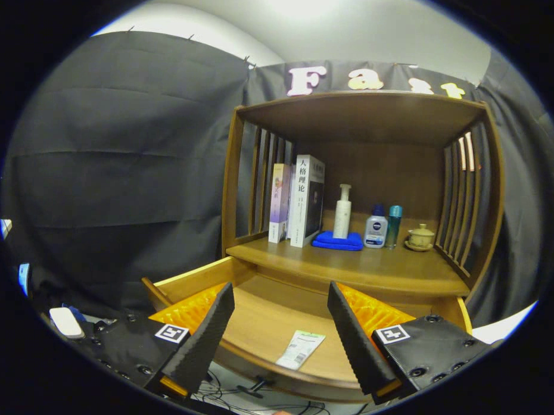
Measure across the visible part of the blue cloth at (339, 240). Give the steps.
Physical size: about 12.7 cm
Endpoints: (314, 239), (361, 242)
Size in pixels = sqrt((361 - 314)^2 + (242 - 239)^2) = 47 px
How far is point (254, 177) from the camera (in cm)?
51.1
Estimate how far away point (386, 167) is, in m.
0.57
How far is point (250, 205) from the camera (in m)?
0.52
